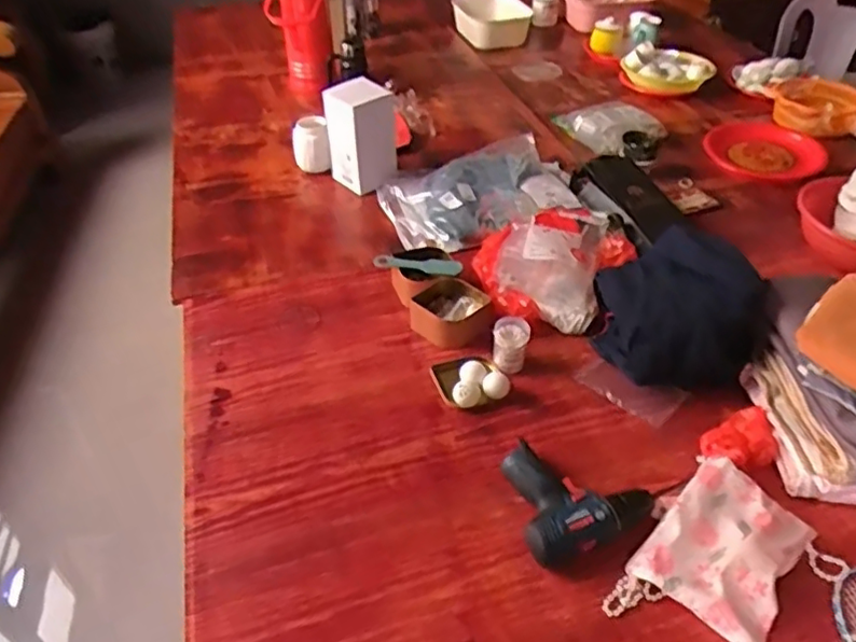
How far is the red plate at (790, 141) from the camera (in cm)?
156.1
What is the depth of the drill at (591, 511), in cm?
85.0
